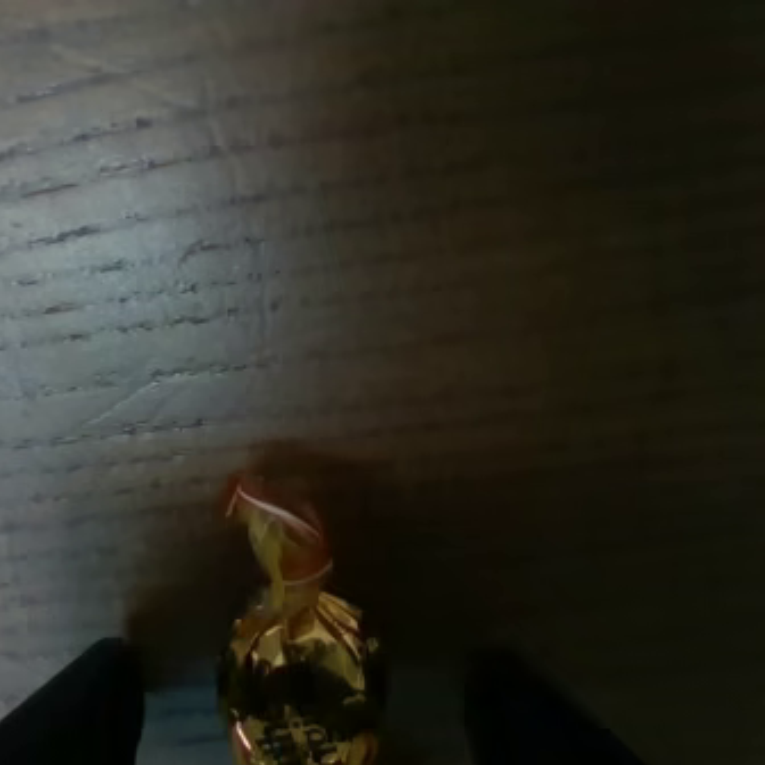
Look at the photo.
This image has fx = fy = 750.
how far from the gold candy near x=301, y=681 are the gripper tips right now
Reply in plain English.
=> The gap between the jaw tips and the gold candy near x=301, y=681 is about 1.7 centimeters.
